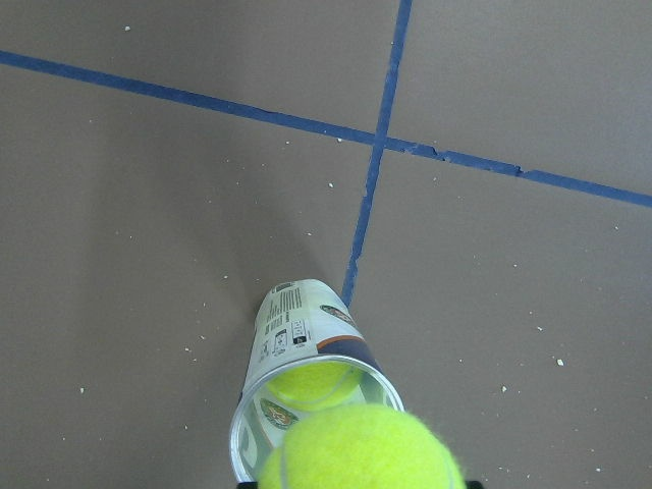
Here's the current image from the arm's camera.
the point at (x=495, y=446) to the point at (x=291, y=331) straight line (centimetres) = 29.9
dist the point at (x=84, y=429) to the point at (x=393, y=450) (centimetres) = 35.6
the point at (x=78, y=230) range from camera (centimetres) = 38.2
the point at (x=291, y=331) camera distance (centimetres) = 24.6
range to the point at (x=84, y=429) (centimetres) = 40.3
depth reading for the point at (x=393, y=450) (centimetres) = 14.5
